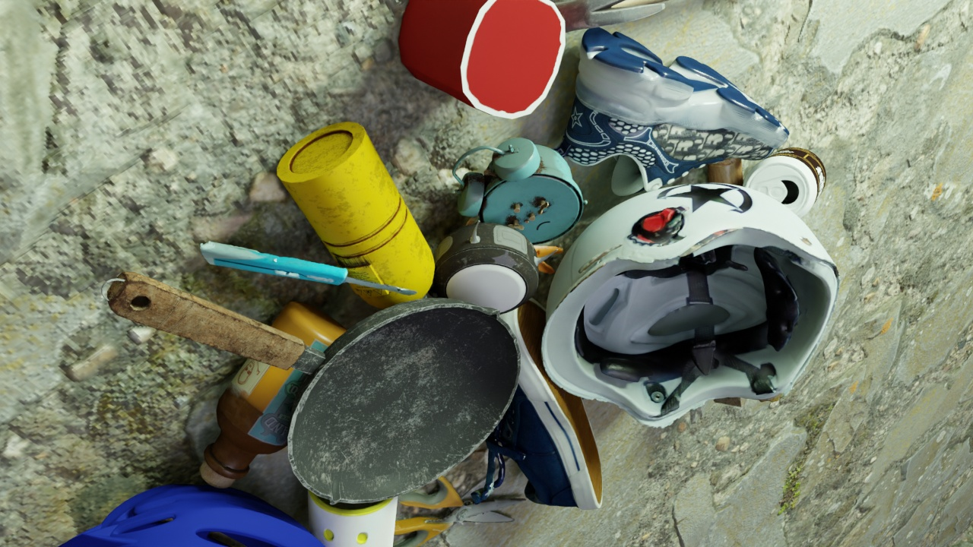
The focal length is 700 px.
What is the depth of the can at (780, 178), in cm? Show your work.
Edge pixels: (753, 166), (816, 201)
Real span across the view: about 7.7 cm
Apparent span = sqrt((816 - 753)^2 + (201 - 166)^2) = 72 px
Distance = focal length * real span / apparent span = 700 * 7.7 / 72 = 74.9 cm
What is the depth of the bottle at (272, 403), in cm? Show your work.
Edge pixels: (308, 307), (216, 487)
Real span across the view: about 16.2 cm
Apparent span = sqrt((308 - 216)^2 + (487 - 307)^2) = 202 px
Distance = focal length * real span / apparent span = 700 * 16.2 / 202 = 56.1 cm
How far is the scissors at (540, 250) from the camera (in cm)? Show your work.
Edge pixels: (465, 223), (561, 253)
Real span across the view: about 9.5 cm
Apparent span = sqrt((561 - 465)^2 + (253 - 223)^2) = 101 px
Distance = focal length * real span / apparent span = 700 * 9.5 / 101 = 65.8 cm
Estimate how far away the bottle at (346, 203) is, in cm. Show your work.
Edge pixels: (310, 133), (411, 300)
Real span across the view: about 15.2 cm
Apparent span = sqrt((411 - 310)^2 + (300 - 133)^2) = 195 px
Distance = focal length * real span / apparent span = 700 * 15.2 / 195 = 54.6 cm
